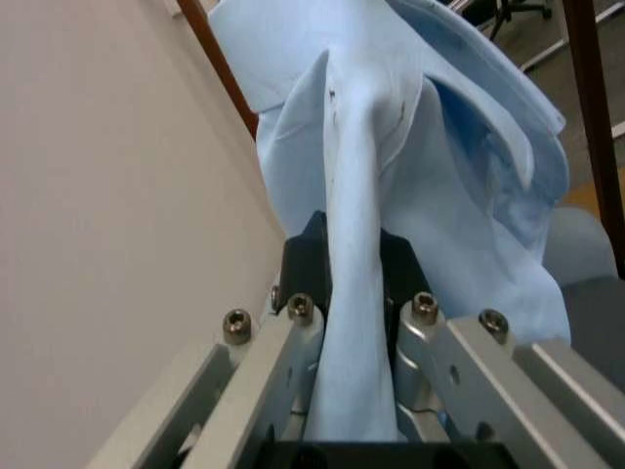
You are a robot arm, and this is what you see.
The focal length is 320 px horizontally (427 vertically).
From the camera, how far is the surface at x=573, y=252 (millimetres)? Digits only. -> 628
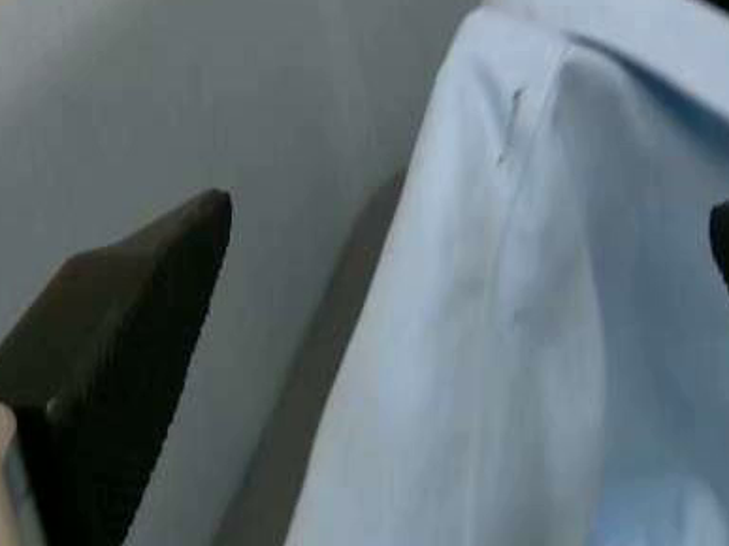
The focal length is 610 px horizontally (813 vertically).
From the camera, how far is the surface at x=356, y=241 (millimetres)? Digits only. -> 837
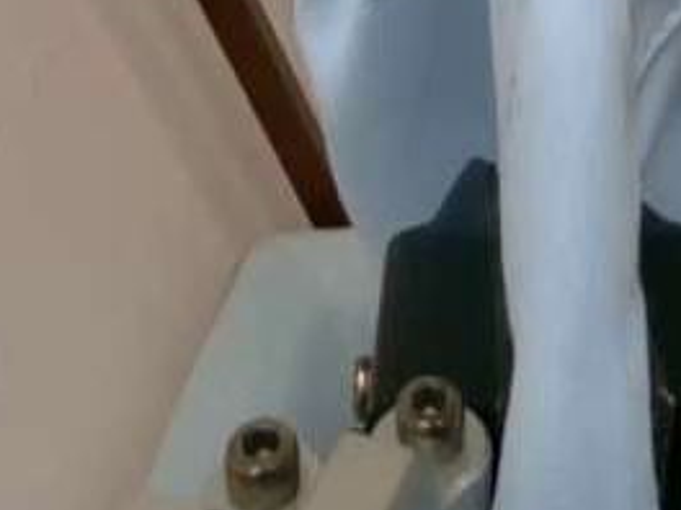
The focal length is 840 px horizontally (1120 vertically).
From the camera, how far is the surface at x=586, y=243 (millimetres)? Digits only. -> 97
